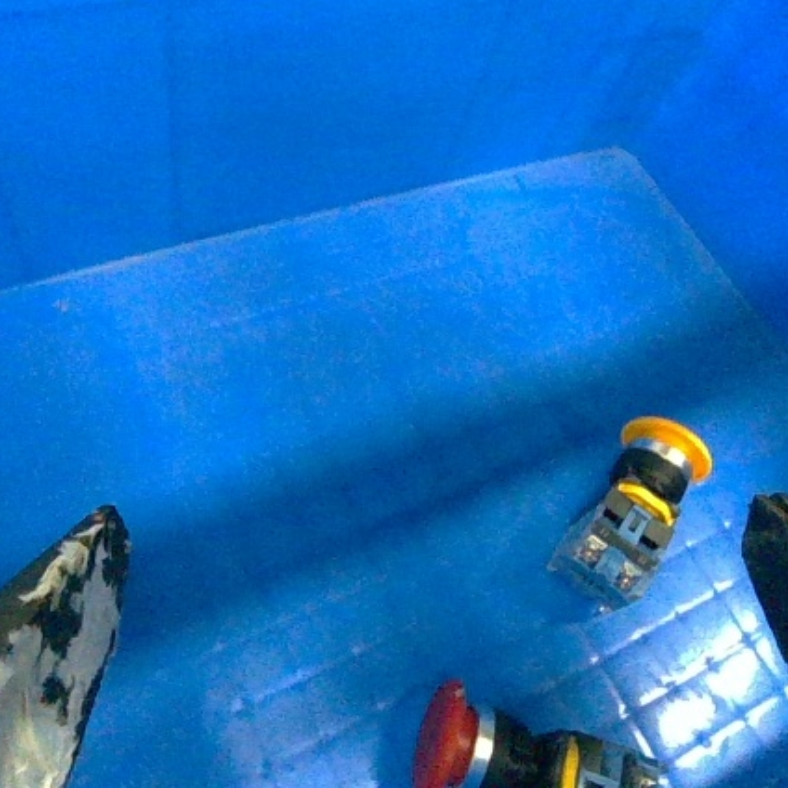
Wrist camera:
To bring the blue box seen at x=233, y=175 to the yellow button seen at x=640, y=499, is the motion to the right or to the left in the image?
right

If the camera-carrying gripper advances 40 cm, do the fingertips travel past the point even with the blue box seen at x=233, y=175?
Yep.

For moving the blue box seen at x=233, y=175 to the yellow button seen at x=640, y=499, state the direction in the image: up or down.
down

